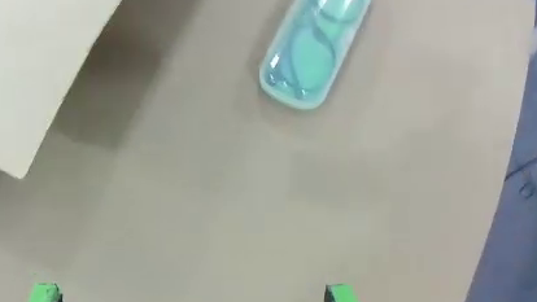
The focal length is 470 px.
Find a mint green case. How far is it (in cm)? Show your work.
Pixel: (322, 22)
Edge pixels: (288, 12), (351, 43)
Span in pixels = √((351 − 288)² + (43 − 12)²) = 70 px
True span ≈ 6.1 cm
Distance = focal length × true span / span in pixels = 470 × 6.1 / 70 = 41.0 cm
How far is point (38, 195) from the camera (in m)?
0.402
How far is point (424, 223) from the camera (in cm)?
38.1
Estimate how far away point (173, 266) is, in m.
0.391
